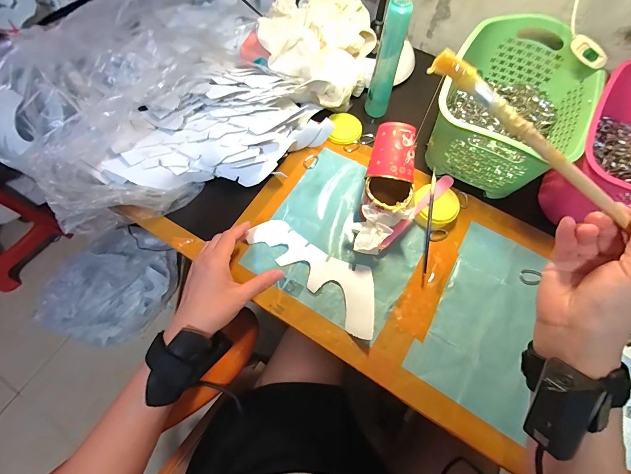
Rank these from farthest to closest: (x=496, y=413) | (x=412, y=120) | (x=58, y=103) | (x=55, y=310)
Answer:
(x=55, y=310) → (x=412, y=120) → (x=58, y=103) → (x=496, y=413)

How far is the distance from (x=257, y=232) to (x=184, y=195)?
0.439ft

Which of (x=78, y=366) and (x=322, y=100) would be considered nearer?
(x=322, y=100)

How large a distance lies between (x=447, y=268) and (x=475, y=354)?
119mm

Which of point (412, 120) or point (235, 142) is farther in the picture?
point (412, 120)

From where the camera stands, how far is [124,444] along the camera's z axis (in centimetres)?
29.6

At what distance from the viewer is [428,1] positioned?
0.55 metres

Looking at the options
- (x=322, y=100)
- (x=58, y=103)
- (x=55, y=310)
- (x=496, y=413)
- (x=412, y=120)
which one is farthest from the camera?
(x=55, y=310)

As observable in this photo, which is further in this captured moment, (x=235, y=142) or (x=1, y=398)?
(x=1, y=398)

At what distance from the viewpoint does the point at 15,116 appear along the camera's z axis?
411 mm

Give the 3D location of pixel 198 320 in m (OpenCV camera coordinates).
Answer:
(-0.125, 0.089, 0.328)

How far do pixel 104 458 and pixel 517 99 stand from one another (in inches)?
29.02

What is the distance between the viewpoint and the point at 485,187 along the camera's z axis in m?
0.48

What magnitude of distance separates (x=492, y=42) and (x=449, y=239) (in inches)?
13.46

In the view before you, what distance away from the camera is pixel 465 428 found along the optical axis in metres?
0.36

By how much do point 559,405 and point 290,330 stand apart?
0.43 m

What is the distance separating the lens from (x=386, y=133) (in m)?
0.41

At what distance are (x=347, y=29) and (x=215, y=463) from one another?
71.3 centimetres

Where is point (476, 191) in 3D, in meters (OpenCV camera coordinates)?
(0.262, -0.073, 0.498)

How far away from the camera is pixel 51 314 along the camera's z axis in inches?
38.65

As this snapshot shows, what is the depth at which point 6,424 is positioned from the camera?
971 millimetres

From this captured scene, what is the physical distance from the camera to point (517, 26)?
1.574ft

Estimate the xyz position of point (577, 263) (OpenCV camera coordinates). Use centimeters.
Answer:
(23.3, 2.3, 27.2)
